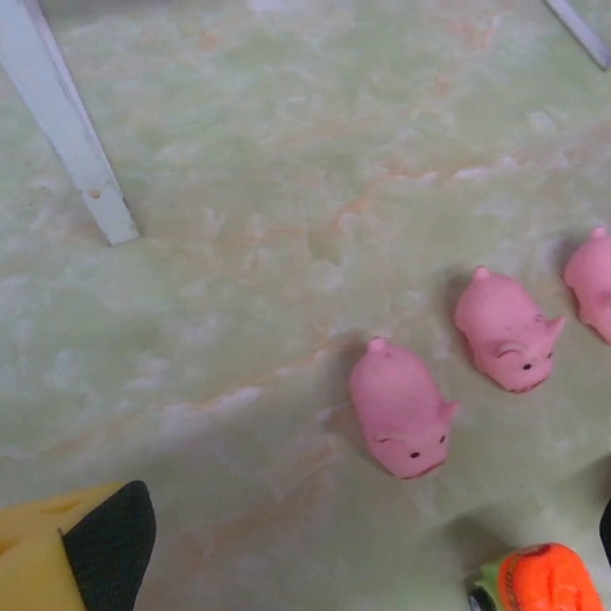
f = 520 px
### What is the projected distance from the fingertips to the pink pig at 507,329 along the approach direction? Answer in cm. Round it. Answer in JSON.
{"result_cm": 10}

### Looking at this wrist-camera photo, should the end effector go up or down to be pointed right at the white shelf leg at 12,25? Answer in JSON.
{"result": "up"}

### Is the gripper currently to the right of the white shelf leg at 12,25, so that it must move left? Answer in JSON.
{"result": true}

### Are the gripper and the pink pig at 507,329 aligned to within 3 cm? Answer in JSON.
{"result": false}

